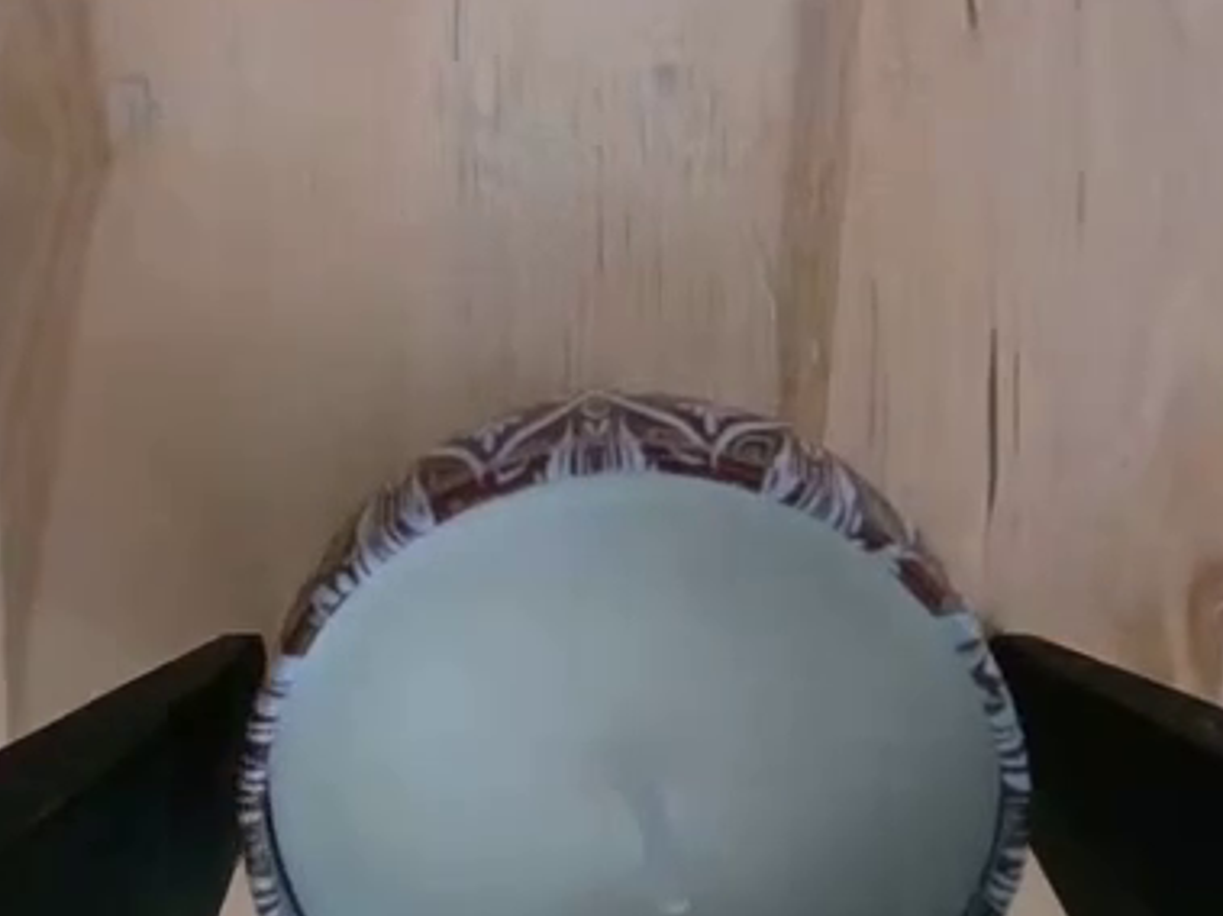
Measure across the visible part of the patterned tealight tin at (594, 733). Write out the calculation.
True size: about 6.3 cm
Endpoints: (246, 733), (1021, 733)
Size in pixels = 1021 - 246 = 775 px
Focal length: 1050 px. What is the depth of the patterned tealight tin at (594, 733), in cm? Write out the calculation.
Distance = focal length * true size / size in pixels = 1050 * 6.3 / 775 = 8.5 cm
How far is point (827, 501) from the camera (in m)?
0.082
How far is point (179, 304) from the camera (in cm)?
11.1
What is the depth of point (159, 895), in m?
0.082
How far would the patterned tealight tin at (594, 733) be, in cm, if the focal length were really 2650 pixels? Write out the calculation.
Distance = focal length * true size / size in pixels = 2650 * 6.3 / 775 = 21.5 cm
